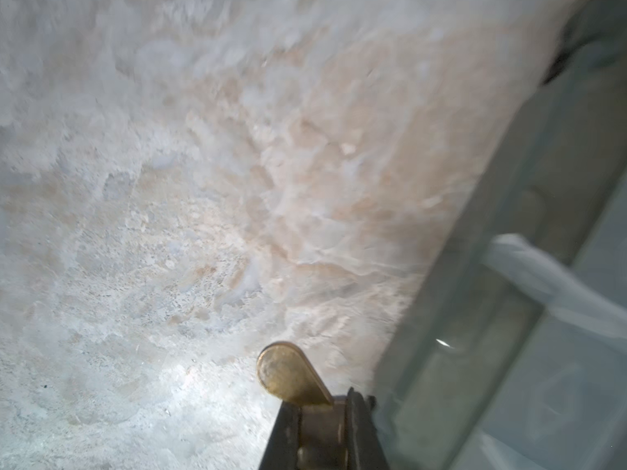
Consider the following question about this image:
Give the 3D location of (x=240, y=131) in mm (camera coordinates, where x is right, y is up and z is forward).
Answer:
(-42, 55, 164)

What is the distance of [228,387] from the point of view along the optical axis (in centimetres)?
16.3

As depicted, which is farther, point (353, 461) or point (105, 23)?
point (105, 23)

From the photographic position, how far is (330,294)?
15.6 cm

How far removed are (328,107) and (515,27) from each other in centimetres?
10.4

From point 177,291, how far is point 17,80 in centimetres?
15.5

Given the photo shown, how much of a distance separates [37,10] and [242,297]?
0.659 feet

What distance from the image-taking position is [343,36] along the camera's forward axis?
0.517 feet

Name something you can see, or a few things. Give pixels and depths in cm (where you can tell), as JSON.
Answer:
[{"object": "brass wing nut", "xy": [285, 374], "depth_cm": 8.6}, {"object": "box", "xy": [477, 265]}]

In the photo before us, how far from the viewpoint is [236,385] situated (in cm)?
16.3

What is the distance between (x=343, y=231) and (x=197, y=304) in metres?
0.095

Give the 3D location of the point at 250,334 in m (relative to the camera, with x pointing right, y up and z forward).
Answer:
(-0.037, -0.056, 0.162)

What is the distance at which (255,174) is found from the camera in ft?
0.534

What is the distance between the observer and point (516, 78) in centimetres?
14.6

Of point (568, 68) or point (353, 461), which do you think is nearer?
point (353, 461)

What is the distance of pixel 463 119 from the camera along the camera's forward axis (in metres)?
0.149

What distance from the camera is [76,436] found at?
17.5 centimetres

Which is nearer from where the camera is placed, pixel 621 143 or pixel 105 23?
pixel 621 143
